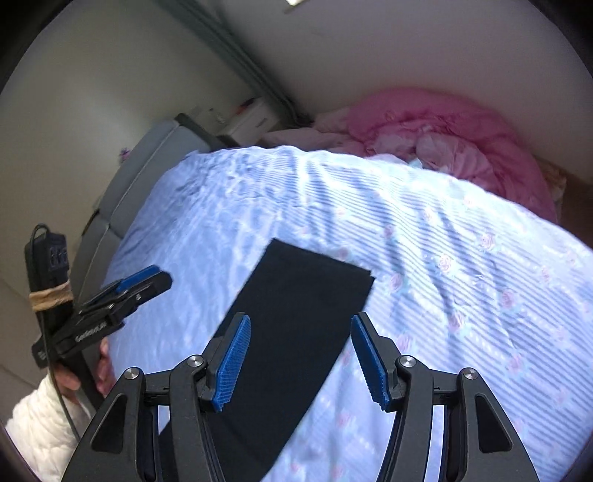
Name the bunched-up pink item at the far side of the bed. A pink quilt
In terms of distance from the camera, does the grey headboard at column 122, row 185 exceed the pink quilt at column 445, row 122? yes
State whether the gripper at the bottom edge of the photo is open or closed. The gripper is open.
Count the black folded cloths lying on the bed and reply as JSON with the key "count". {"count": 1}
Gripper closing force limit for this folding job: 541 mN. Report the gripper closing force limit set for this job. 541 mN
